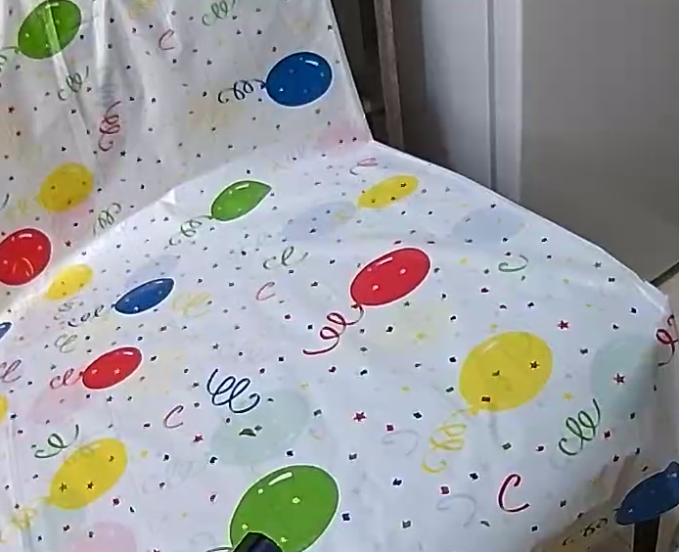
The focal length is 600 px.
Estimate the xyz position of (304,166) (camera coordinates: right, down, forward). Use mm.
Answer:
(-32, -90, 500)

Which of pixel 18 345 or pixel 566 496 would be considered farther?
pixel 18 345

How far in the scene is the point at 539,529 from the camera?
22.6cm

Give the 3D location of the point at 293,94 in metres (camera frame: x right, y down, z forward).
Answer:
(-0.045, -0.149, 0.487)

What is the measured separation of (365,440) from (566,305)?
123 millimetres

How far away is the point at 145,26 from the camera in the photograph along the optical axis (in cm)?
42.1

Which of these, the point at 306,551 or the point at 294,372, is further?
the point at 294,372

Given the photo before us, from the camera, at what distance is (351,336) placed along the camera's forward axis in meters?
0.318

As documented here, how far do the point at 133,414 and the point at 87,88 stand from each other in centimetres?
25.3

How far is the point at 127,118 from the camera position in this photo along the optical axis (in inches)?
17.57

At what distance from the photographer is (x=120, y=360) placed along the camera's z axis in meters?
0.356

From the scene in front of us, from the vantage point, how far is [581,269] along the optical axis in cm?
30.6

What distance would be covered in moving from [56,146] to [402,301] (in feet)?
0.987

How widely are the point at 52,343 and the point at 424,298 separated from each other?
260 millimetres

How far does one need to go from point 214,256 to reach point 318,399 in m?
0.174

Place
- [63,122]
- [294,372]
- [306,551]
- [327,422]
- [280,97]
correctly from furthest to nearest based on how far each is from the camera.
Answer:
[280,97]
[63,122]
[294,372]
[327,422]
[306,551]

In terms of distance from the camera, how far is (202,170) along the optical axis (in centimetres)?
48.9

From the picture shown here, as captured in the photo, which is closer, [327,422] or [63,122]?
[327,422]

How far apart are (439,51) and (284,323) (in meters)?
0.459

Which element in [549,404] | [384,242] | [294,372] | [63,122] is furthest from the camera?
[63,122]

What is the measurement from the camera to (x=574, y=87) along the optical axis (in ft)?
1.968

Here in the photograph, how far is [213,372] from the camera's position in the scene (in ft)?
1.064

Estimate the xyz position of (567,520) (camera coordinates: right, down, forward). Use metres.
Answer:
(0.096, 0.106, 0.233)
